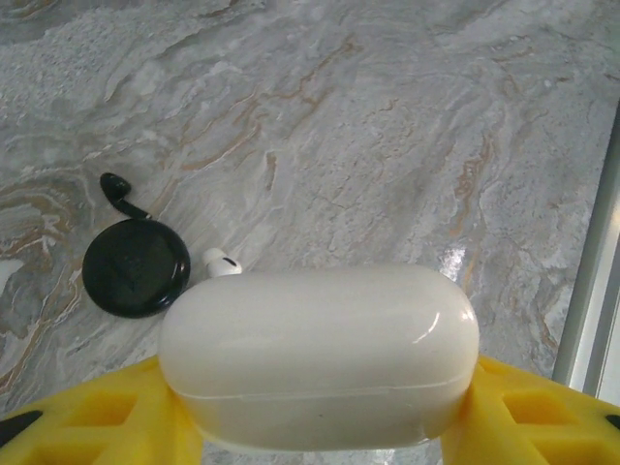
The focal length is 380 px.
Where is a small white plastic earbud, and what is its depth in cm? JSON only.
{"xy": [220, 265], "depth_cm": 19.7}
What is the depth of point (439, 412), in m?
0.07
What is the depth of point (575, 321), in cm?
22.3
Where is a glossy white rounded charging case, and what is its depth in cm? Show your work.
Pixel: (339, 357)
Edge pixels: (160, 363), (477, 353)
Span in pixels = √((477 − 160)² + (363 − 353)²) = 317 px
Actual span ≈ 5.6 cm
Distance = focal length × actual span / span in pixels = 380 × 5.6 / 317 = 6.7 cm
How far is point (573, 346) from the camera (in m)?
0.22
